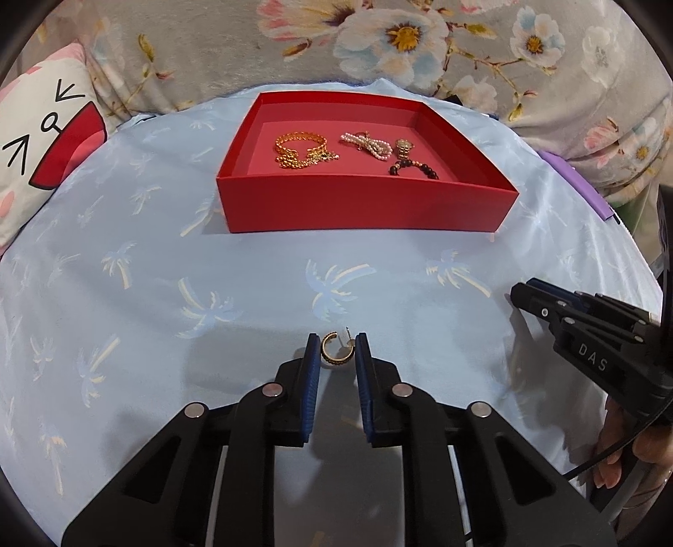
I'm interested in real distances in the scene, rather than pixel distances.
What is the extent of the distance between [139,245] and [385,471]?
229mm

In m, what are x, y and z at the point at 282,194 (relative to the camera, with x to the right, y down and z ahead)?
(-0.036, -0.051, 0.161)

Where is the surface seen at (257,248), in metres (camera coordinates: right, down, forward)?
(-0.056, -0.017, 0.175)

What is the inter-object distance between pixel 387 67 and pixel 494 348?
1.670 feet

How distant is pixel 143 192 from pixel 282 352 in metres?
0.236

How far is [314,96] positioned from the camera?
0.983 ft

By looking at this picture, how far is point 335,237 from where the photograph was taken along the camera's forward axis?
18.8 cm

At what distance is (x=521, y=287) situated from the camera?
5.97 inches

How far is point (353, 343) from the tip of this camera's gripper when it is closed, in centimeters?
1.1

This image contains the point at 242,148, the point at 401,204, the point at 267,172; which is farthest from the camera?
the point at 267,172

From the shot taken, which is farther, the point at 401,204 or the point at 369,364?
the point at 401,204

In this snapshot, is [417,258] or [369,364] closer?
[369,364]

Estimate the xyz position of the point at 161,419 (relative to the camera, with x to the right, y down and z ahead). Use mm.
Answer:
(-92, 76, 95)

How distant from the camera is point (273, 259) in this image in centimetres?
17.0

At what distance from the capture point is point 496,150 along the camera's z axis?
1.116 ft

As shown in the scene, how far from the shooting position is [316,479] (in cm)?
9.0

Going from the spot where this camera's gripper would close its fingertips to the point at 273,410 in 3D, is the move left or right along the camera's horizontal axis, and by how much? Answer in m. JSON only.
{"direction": "left", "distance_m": 0.019}

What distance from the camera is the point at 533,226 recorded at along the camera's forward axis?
233 mm

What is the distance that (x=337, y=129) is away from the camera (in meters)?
0.313

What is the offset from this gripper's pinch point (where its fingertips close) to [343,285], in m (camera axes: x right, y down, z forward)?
(0.004, -0.027, 0.031)

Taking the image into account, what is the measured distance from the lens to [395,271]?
17.3 cm

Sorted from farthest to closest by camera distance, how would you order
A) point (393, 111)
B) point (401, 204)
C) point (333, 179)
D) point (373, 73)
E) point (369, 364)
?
point (373, 73) → point (393, 111) → point (401, 204) → point (333, 179) → point (369, 364)

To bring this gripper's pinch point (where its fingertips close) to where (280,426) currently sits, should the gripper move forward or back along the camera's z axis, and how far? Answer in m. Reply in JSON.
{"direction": "back", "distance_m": 0.067}

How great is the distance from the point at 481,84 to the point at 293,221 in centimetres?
55.8

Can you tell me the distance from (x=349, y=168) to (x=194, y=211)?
0.157 m

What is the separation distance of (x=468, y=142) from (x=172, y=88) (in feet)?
1.717

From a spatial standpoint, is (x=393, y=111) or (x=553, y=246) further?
(x=393, y=111)
